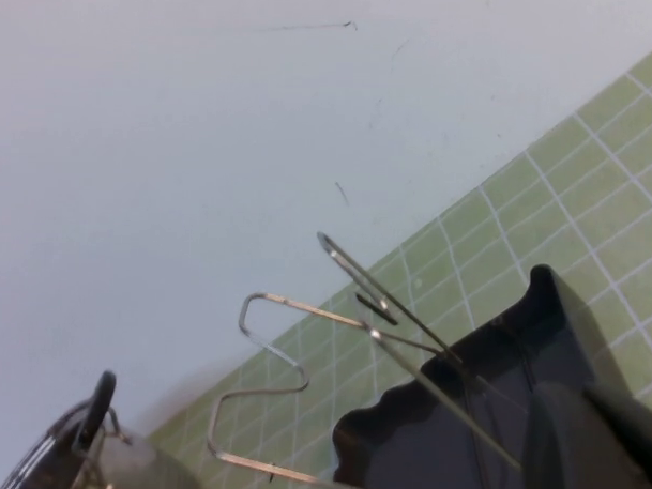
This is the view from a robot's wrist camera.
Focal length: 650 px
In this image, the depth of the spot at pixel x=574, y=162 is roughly 21.0 inches.
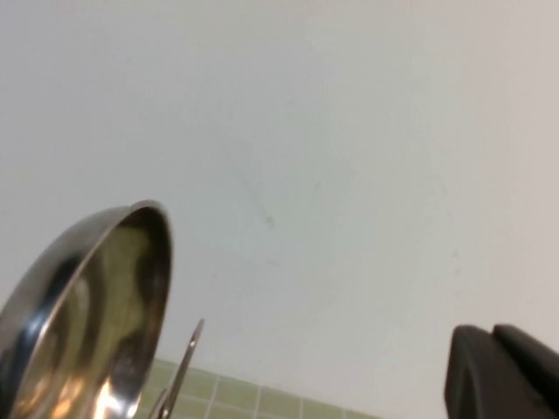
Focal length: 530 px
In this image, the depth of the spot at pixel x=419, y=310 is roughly 23.8 inches.
